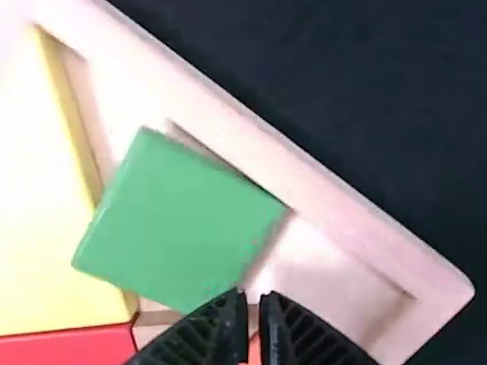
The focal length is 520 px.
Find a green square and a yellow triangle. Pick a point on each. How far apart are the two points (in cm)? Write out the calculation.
Green square: pixel (180, 226), depth ≈ 12.3 cm
Yellow triangle: pixel (16, 215), depth ≈ 12.7 cm
Offset across the image ≈ 4.0 cm
Depth offset = 12.7 − 12.3 = 0.4 cm
Distance = √(offset across the image² + depth offset²) = √(4.0² + 0.4²) = 4.0 cm
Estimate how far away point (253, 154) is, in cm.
12.0
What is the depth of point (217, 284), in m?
0.130
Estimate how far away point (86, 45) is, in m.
0.111
